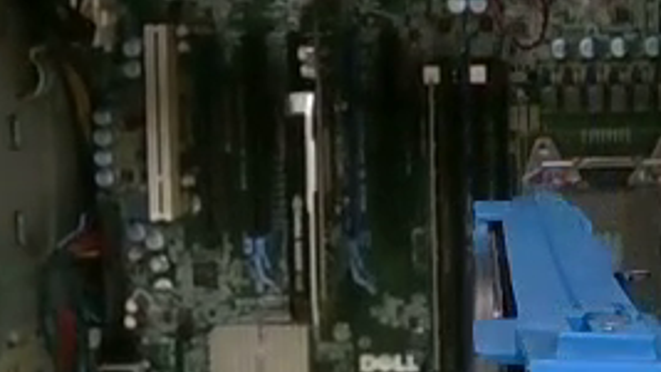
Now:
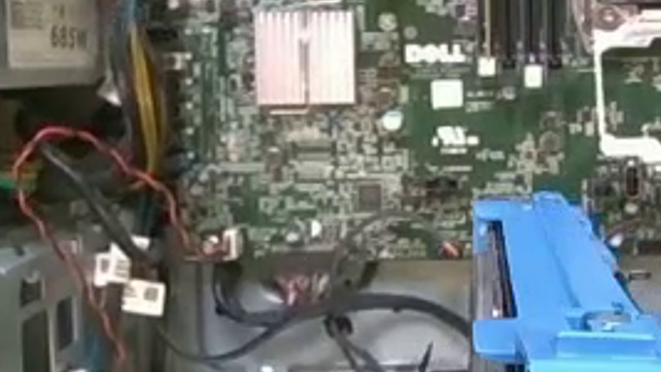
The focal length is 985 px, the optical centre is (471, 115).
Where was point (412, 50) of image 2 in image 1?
[366, 360]
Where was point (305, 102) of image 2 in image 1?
out of view
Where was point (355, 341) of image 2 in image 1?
out of view
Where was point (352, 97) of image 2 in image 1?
out of view
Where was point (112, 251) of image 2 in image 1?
out of view
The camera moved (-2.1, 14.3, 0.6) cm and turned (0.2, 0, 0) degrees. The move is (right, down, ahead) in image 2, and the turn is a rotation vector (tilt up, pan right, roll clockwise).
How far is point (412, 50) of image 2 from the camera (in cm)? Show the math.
Same point in image 1: (366, 360)
Lens distortion: small
With the camera's turn undone = (366, 360) rotated by (-0.2, 0, 0) degrees = (366, 364)
Disparity in y = 364 - 50 = 314 px
Pixels from centre = 364 - 115 = 249 px
Depth = (focal length · move down - pixels from centre · move ahead) / disparity = (985 · 14.3 - 249 · 0.6) / 314 = (14085.5 - 149.4) / 314 = 13936.1 / 314 = 44.4 cm
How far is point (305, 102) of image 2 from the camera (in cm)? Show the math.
Same point in image 1: out of view, so can't triangulate
Depth by eye ≈ 43.5 cm
